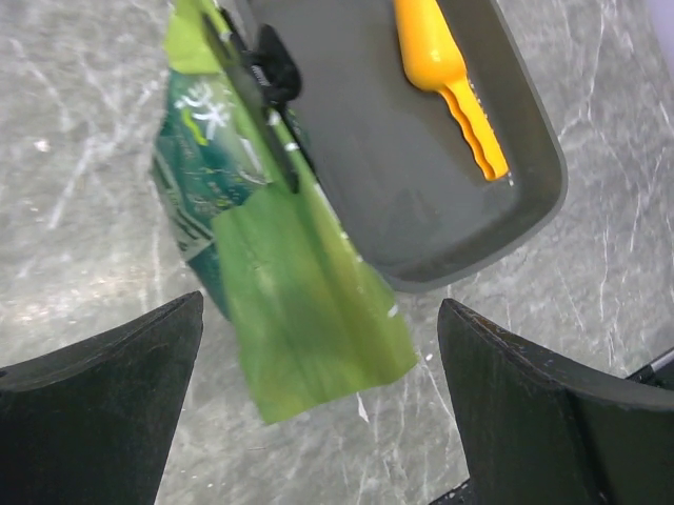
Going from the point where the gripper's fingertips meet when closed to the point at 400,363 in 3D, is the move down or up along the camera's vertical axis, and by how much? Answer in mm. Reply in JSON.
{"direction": "down", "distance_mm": 32}

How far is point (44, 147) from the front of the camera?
0.334 m

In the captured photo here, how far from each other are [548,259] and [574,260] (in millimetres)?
41

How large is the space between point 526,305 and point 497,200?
4.88 inches

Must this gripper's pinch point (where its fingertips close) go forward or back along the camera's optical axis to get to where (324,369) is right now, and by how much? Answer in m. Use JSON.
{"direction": "forward", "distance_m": 0.072}

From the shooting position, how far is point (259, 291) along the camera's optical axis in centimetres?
23.8

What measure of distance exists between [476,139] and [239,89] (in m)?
0.309

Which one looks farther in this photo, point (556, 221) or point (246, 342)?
point (556, 221)

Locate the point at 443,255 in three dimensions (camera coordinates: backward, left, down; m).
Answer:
(-0.432, -0.113, 0.000)

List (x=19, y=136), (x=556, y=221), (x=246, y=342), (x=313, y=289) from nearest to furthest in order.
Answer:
(x=313, y=289), (x=246, y=342), (x=19, y=136), (x=556, y=221)

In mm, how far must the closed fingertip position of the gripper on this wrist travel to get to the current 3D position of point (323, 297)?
66

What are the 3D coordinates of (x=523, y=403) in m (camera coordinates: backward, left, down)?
(-0.081, -0.037, 0.029)

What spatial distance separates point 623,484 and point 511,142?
45.9 centimetres

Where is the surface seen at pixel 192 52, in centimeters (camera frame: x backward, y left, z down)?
(-22.1, 7.8, -11.0)

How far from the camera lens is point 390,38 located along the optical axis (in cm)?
44.3

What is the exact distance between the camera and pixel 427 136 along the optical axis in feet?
1.465

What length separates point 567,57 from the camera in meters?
0.526

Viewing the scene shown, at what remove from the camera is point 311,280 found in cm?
21.9

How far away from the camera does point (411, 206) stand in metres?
0.432

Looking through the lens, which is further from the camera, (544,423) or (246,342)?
(246,342)

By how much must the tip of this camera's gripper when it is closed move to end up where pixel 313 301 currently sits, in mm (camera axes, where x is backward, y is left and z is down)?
(-71, 6, 7)

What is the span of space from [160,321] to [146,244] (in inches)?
10.34

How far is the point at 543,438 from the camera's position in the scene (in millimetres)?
73

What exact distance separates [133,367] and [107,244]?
0.927 ft

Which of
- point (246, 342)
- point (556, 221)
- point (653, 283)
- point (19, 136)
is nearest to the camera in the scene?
point (246, 342)

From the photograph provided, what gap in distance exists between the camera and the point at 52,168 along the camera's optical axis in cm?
33.4

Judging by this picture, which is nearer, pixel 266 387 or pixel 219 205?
pixel 266 387
